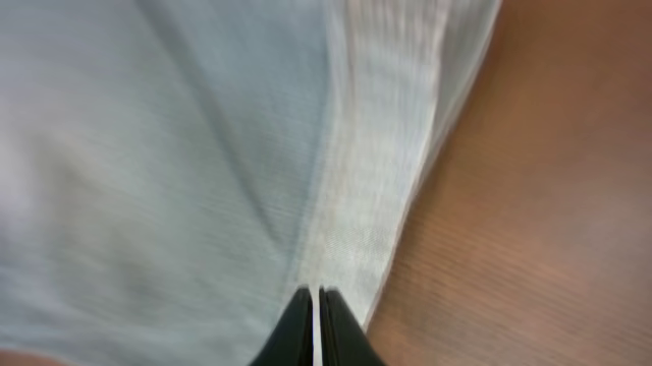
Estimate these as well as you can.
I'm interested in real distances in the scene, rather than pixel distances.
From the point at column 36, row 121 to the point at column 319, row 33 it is 5.9 inches.
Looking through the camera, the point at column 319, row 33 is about 5.3 inches away.
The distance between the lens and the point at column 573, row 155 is 5.0 inches.
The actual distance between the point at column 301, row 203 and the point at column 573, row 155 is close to 4.4 inches.
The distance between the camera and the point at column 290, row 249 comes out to 6.0 inches.
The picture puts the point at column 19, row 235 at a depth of 7.0 inches.
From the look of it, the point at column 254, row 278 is 6.2 inches from the camera.
